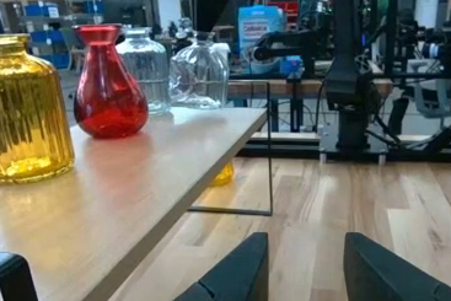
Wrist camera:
Looking through the camera, the red vase at (109, 106) is about 37 centimetres away.
Straight-line range from the fingertips to the amber ribbed vase at (9, 80): 24 centimetres.
The lateral move that lines the hand up with the red vase at (109, 106) is 16 centimetres left.
